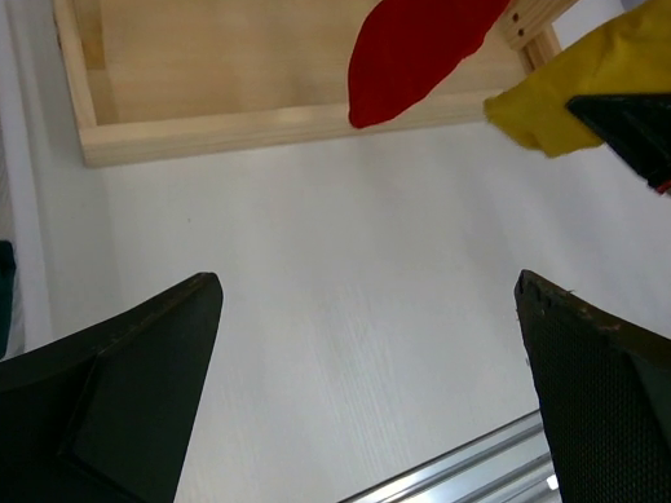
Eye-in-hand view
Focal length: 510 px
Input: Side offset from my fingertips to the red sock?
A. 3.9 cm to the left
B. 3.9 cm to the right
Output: B. 3.9 cm to the right
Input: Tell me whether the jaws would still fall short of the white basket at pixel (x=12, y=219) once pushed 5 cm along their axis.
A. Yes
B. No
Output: A. Yes
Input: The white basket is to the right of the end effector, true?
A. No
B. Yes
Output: A. No
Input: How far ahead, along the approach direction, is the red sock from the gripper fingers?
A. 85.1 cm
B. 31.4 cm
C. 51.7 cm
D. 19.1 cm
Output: D. 19.1 cm
